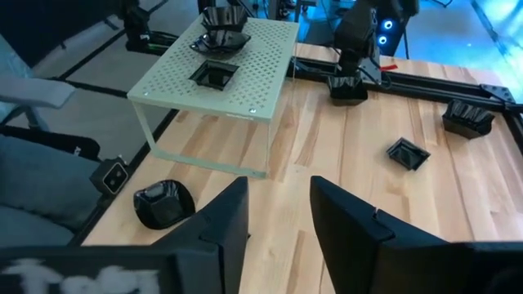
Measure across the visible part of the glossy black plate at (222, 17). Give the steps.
Actual span ≈ 8.6 cm
Edge pixels: (203, 18), (247, 18)
Span in the image = 247 - 203 = 44 px
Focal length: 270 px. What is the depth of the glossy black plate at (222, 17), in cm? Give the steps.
Distance from the camera = focal length * actual span / span in the image = 270 * 8.6 / 44 = 52.8 cm
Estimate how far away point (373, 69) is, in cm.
64.9
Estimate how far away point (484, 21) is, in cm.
295.3
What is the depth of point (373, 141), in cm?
55.3
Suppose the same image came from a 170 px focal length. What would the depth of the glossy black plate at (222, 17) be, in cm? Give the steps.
Distance from the camera = focal length * actual span / span in the image = 170 * 8.6 / 44 = 33.2 cm
